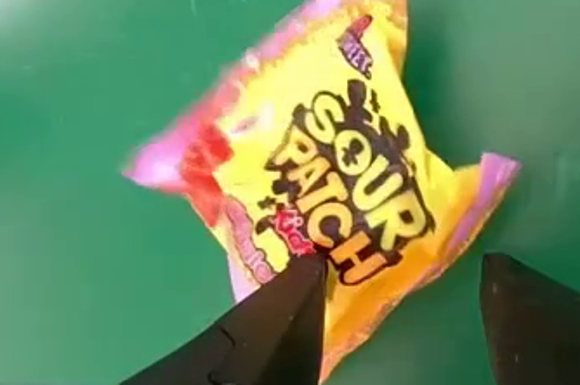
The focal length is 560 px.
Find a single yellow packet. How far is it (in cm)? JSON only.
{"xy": [316, 193], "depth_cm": 10.7}
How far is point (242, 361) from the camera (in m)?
0.065
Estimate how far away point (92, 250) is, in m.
0.161
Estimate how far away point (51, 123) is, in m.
0.168
